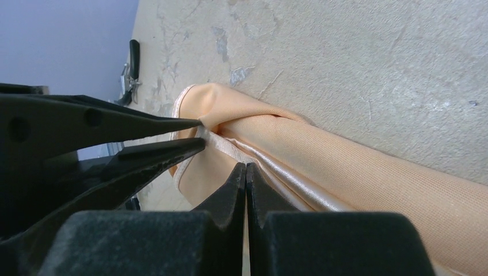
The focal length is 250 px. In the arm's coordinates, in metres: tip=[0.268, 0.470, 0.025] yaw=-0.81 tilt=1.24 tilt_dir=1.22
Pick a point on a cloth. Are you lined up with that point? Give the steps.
Cloth: at (329, 173)
Spot straight below the gripper: (246, 167)
Offset right in the picture ~ 0.055 m
Offset up in the picture ~ -0.004 m
Picture right, in the arm's axes = (cos(yaw), sin(yaw)) = (cos(-0.81), sin(-0.81)) = (0.689, -0.724)
Picture up, in the arm's axes = (-sin(yaw), cos(yaw)) = (0.724, 0.689)
Move = offset right * picture right + offset up * picture up = 0.055 * (0.689, -0.724) + (-0.004) * (0.724, 0.689) = (0.035, -0.043) m
New position = tip + move = (0.268, 0.470) + (0.035, -0.043) = (0.303, 0.427) m
Length of the move = sqrt(0.035**2 + (-0.043)**2) = 0.055 m
Lined up (within 0.02 m)? 0.055 >= 0.02, so no
